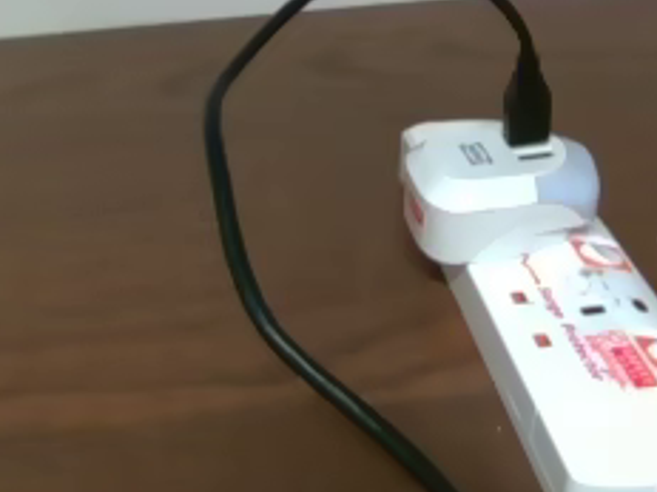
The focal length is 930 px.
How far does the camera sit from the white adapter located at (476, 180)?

342 mm

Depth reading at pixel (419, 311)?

366 mm

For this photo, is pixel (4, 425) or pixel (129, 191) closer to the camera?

pixel (4, 425)

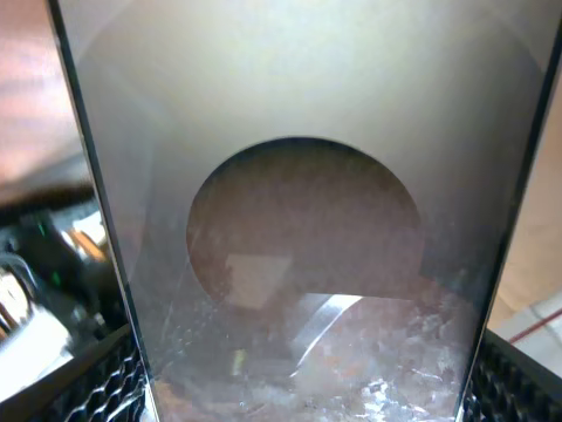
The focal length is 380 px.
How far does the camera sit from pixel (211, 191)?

76 mm

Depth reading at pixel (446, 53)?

63 mm

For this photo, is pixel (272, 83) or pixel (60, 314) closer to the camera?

pixel (272, 83)

